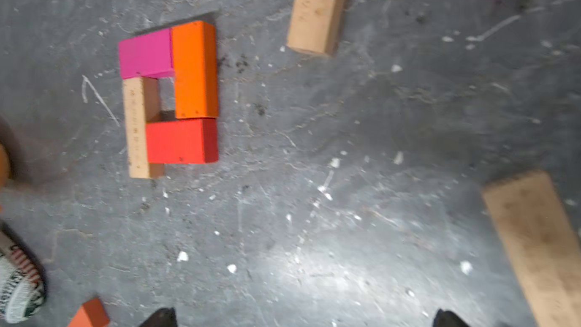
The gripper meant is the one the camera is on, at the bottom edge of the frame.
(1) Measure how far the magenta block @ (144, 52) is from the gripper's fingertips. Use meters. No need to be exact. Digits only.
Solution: 0.22
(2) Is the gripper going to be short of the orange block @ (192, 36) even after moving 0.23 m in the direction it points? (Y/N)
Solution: N
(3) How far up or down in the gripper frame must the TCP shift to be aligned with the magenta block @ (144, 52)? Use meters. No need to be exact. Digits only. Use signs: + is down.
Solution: -0.06
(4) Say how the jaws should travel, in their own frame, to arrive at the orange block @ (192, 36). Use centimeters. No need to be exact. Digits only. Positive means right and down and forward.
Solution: (-8, -7, 15)
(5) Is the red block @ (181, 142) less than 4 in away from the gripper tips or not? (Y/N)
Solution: N
